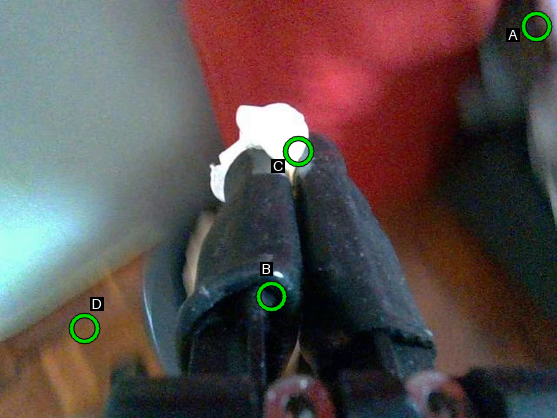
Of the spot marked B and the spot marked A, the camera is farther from the spot marked A.
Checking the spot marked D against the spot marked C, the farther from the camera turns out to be the spot marked D.
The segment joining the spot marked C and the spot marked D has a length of 92 cm.
